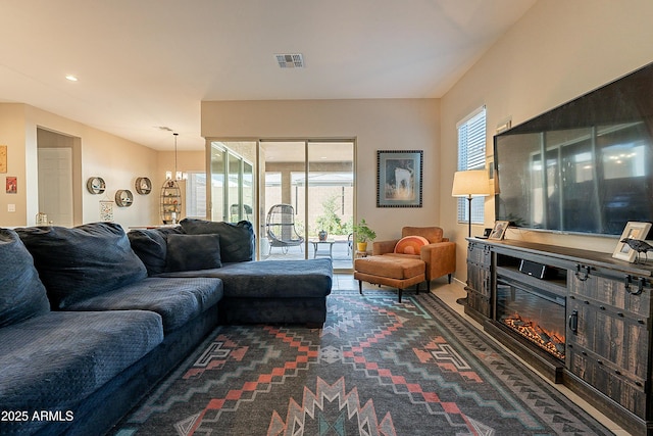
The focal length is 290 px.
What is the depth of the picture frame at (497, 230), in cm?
269.3
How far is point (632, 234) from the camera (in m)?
1.484
